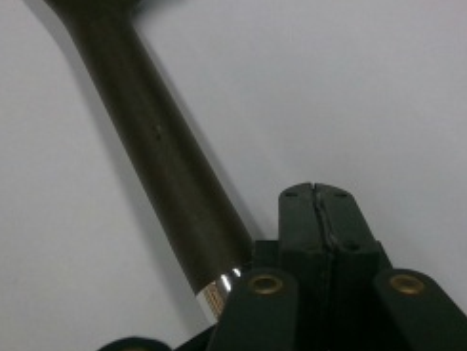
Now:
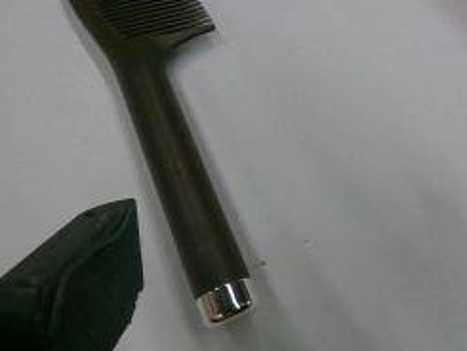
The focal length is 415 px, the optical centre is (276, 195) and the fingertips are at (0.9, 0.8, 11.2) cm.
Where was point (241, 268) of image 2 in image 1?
[248, 250]
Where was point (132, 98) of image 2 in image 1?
[88, 53]
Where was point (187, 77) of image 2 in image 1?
[158, 33]
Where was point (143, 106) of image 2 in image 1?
[102, 61]
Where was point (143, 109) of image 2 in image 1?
[102, 65]
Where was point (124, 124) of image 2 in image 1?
[83, 87]
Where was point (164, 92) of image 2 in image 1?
[132, 45]
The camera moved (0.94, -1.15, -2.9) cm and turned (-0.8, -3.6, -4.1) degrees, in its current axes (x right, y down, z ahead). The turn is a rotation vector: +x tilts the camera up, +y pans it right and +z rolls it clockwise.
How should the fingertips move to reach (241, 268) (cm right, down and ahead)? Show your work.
Same point in image 1: (248, 250)
Lens distortion: small
With the camera's turn undone = (248, 250) rotated by (0.8, 3.6, 4.1) degrees = (270, 243)
Shift in x = 270 − 241 = 29 px
Pixels from centre = 270 − 276 = -6 px
Depth = (focal length × move right − pixels from centre × move ahead) ÷ shift = (415 × 0.94 − (-6) × (-2.9)) ÷ 29 = (390.1 − 17.4) ÷ 29 = 372.7 ÷ 29 = 12.9 cm
Right of the camera = (x − centre x) × depth ÷ focal length = (241 − 276) × 12.9 ÷ 415 = -1.1 cm
Down from the camera = (y − centre y) × depth ÷ focal length = (268 − 195) × 12.9 ÷ 415 = 2.3 cm
Offset = (right, down, depth) − fingertips = (-1.1, 2.3, 12.9) − (0.9, 0.8, 11.2) = (-2.0, 1.5, 1.7) cm
Would closing now pinch that exact spot? no
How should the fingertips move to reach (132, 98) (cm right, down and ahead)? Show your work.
Same point in image 1: (88, 53)
Lens distortion: small
With the camera's turn undone = (88, 53) rotated by (0.8, 3.6, 4.1) degrees = (128, 38)
Shift in y = 38 − 98 = -60 px
Pixels from centre = 38 − 195 = -157 px
Depth = (focal length × move down − pixels from centre × move ahead) ÷ shift = (415 × (-1.15) − (-157) × (-2.9)) ÷ (-60) = (-477.25 − 455.3) ÷ (-60) = -932.55 ÷ (-60) = 15.5 cm
Right of the camera = (x − centre x) × depth ÷ focal length = (132 − 276) × 15.5 ÷ 415 = -5.4 cm
Down from the camera = (y − centre y) × depth ÷ focal length = (98 − 195) × 15.5 ÷ 415 = -3.6 cm
Offset = (right, down, depth) − fingertips = (-5.4, -3.6, 15.5) − (0.9, 0.8, 11.2) = (-6.3, -4.4, 4.3) cm
Would closing now pinch that exact spot? no
